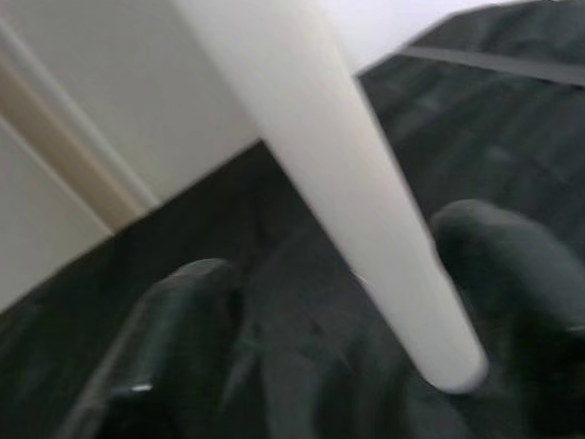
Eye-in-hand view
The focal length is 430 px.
Query: Along the viewing direction, how far away is point (515, 286) (cm)? A rough figure will do.
Result: 7 centimetres.
Query: How distant is point (230, 273) from point (515, 286) (cm)? A rough figure will do.
Result: 6 centimetres.
Query: how far apart point (546, 311) and point (489, 213)
Report lengths in cm. A rough figure will do.
Result: 3 centimetres.
Query: Point (439, 395) or point (546, 311): which one is farther away from the camera?
Result: Point (439, 395).
